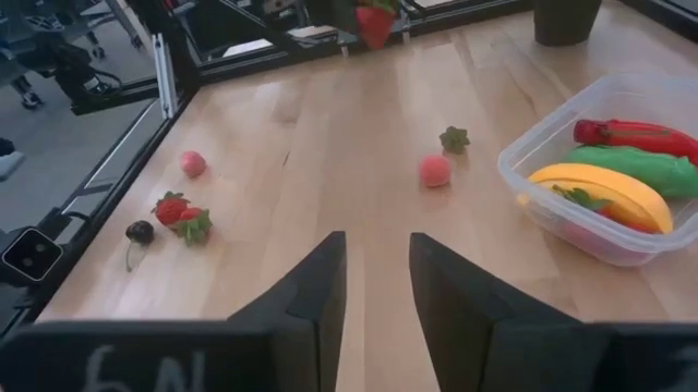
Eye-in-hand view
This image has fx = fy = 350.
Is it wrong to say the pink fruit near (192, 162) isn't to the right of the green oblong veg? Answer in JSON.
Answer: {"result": "no"}
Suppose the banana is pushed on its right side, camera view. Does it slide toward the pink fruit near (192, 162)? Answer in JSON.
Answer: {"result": "yes"}
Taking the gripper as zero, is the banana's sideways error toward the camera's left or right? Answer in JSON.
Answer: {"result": "right"}
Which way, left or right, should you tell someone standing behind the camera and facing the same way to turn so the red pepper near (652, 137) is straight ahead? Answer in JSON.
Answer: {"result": "right"}
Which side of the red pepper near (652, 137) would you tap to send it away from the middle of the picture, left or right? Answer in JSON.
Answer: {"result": "left"}
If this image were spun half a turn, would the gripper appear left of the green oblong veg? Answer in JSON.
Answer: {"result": "no"}
